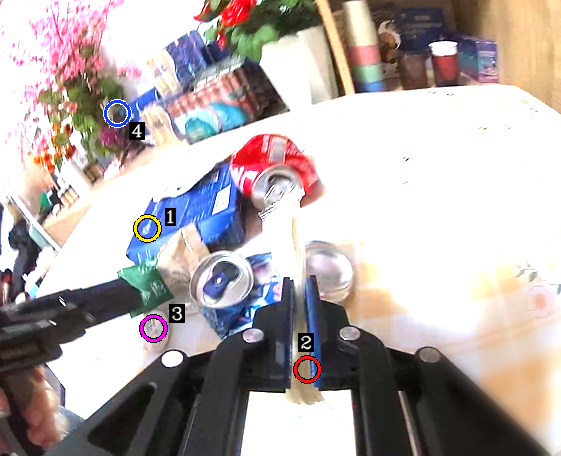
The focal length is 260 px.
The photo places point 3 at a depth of 20 cm.
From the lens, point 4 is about 86 cm away.
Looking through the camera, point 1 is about 28 cm away.
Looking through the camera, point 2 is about 10 cm away.
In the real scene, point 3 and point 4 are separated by 106 cm, point to point.
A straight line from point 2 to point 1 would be 25 cm long.
